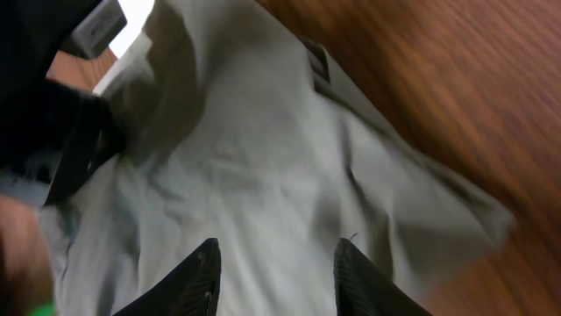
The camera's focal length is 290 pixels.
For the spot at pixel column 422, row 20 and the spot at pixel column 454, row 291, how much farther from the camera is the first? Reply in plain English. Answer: 0.034 metres farther.
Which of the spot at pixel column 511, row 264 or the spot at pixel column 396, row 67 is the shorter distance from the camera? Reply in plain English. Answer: The spot at pixel column 511, row 264 is closer to the camera.
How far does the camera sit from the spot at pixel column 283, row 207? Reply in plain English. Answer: 0.199 metres.
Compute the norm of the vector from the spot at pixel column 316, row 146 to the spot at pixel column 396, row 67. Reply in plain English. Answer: Looks like 0.076 metres.
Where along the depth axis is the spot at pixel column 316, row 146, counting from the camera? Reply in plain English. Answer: Close to 0.193 metres.
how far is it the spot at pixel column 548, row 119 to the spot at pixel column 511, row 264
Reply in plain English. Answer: Around 0.082 metres, point to point.
